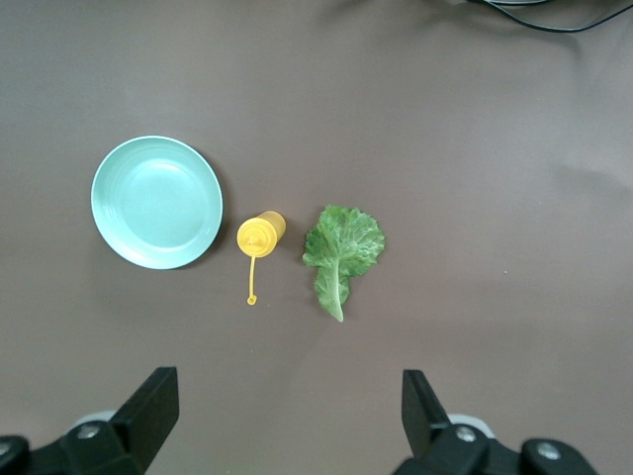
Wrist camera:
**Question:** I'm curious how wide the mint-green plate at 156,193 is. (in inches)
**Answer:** 7.8

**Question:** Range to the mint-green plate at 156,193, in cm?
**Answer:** 59.1

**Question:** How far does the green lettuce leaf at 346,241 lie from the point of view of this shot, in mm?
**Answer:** 582

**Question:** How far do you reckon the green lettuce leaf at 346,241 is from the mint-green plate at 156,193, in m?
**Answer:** 0.303

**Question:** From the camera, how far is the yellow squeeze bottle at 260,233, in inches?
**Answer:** 17.6

